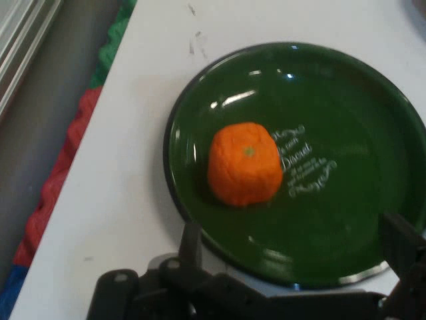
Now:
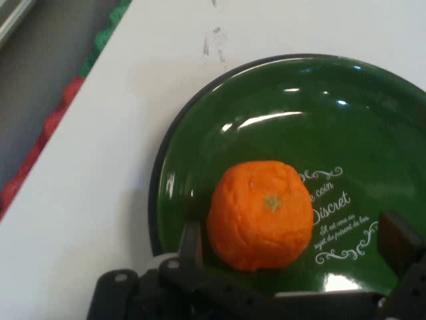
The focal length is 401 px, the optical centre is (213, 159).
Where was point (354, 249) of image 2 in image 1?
[316, 182]
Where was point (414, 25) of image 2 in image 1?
[354, 9]
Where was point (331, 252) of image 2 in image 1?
[300, 186]
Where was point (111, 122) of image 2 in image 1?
[126, 113]
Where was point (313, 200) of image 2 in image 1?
[284, 151]
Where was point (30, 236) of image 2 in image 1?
[81, 199]
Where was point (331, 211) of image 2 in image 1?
[297, 158]
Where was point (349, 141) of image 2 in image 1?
[308, 105]
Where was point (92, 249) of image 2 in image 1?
[126, 203]
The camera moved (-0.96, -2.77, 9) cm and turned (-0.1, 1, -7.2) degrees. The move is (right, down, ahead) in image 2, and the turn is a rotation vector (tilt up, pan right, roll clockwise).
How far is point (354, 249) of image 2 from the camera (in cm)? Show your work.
Match in image 1: (316, 182)
Lens distortion: small
Without the rotation = (316, 182) rotated by (0.1, -1, 7.2) degrees = (305, 193)
Parallax in y = 193 − 249 = -56 px
Pixels from centre = 193 − 159 = 34 px
Depth = (focal length × move down − pixels from centre × move ahead) / parallax = (401 × (-2.77) − 34 × 9) / (-56) = (-1110.77 − 306) / (-56) = -1416.77 / (-56) = 25.3 cm
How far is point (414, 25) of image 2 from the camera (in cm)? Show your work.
Match in image 1: (354, 9)
Lens distortion: small
Without the rotation = (354, 9) rotated by (0.1, -1, 7.2) degrees = (364, 27)
Parallax in x = 364 − 414 = -50 px
Pixels from centre = 364 − 213 = 151 px
Depth = (focal length × move right − pixels from centre × move ahead) / parallax = (401 × (-0.96) − 151 × 9) / (-50) = (-384.96 − 1359) / (-50) = -1743.96 / (-50) = 34.9 cm
